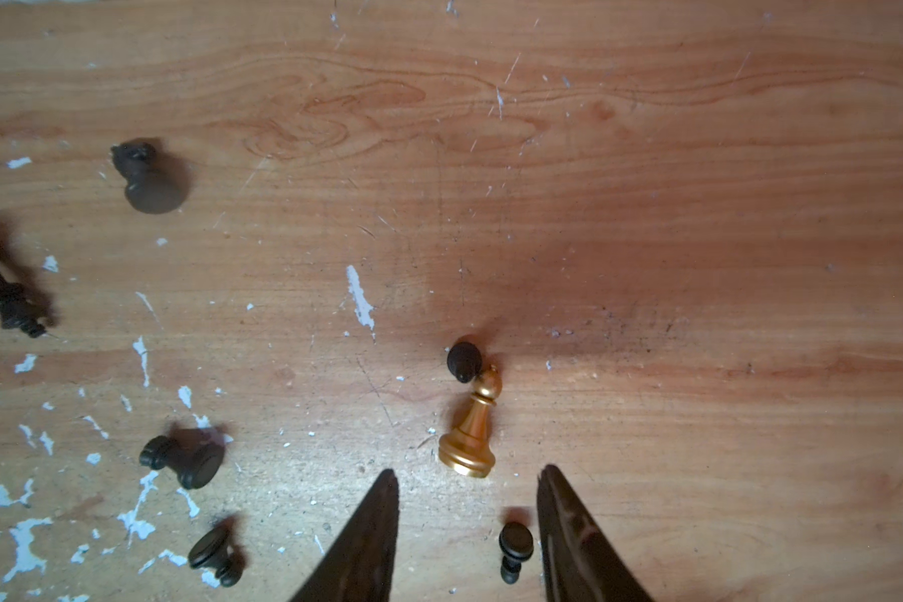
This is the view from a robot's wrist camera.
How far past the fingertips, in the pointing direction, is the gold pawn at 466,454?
Estimated 3.5 cm.
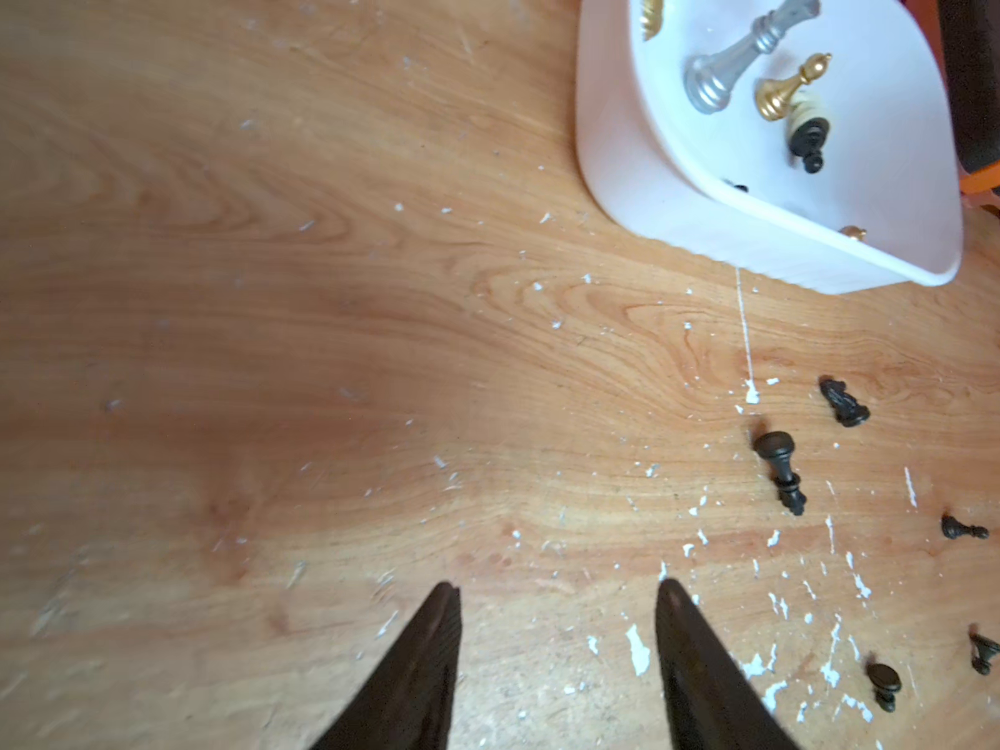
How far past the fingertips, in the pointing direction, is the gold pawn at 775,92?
Estimated 25.1 cm.
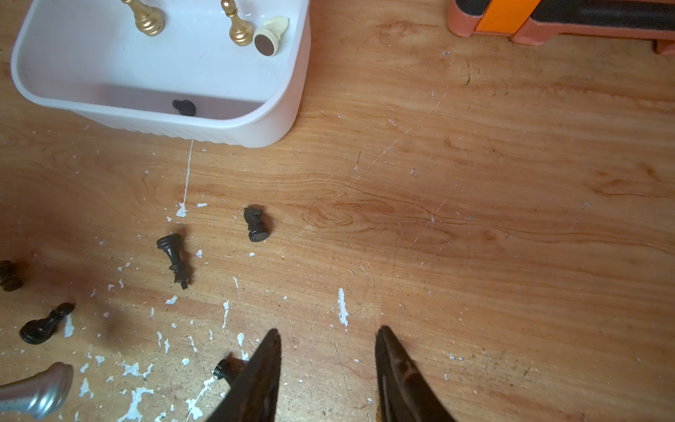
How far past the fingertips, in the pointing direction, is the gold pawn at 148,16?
Estimated 25.0 cm.
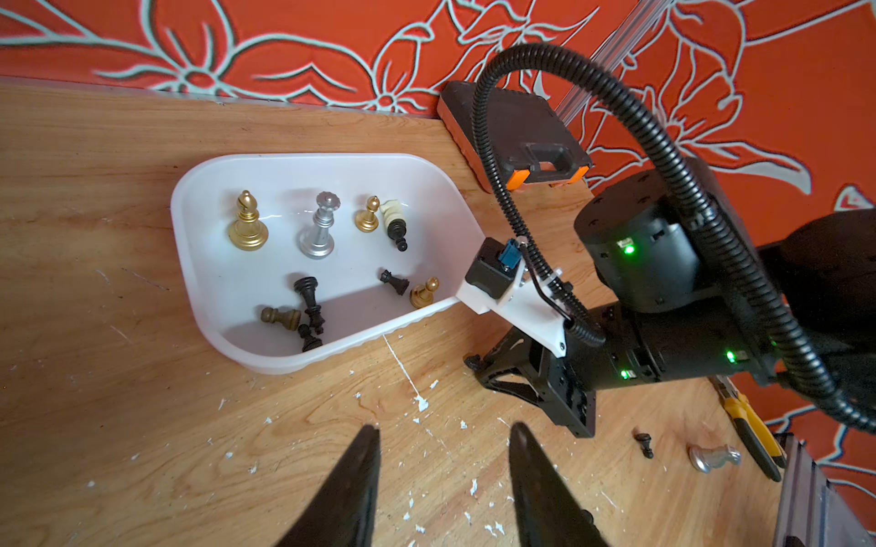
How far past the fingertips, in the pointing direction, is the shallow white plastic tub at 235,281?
Estimated 15.6 cm.
